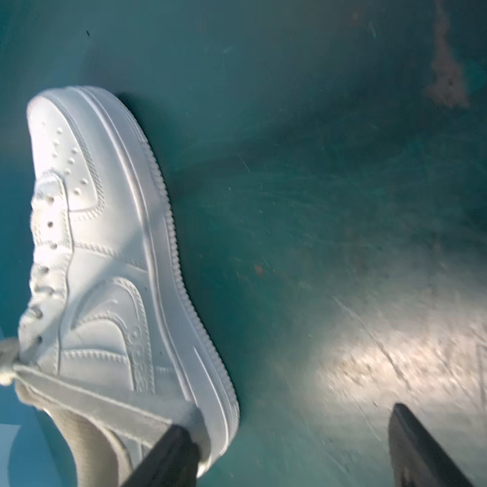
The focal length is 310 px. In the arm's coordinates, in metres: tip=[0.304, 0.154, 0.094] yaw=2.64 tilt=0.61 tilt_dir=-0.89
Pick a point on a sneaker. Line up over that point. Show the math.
Sneaker: pixel (121, 367)
Spot straight below the gripper: (371, 311)
Gap right in the picture ≈ -0.123 m
Gap up in the picture ≈ -0.036 m
Picture right, in the arm's axes = (cos(yaw), sin(yaw)) = (cos(2.64), sin(2.64)) = (-0.877, 0.481)
Picture up, in the arm's axes = (-sin(yaw), cos(yaw)) = (-0.481, -0.877)
Move = gap right × picture right + gap up × picture up = -0.123 × (-0.877, 0.481) + (-0.036) × (-0.481, -0.877) = (0.125, -0.028) m
Goal = tip + move = (0.304, 0.154) + (0.125, -0.028) = (0.429, 0.126) m
Distance to move = √(0.125² + (-0.028)²) = 0.128 m
Lined up before the move (within 0.02 m)? 0.128 ≥ 0.02, so no
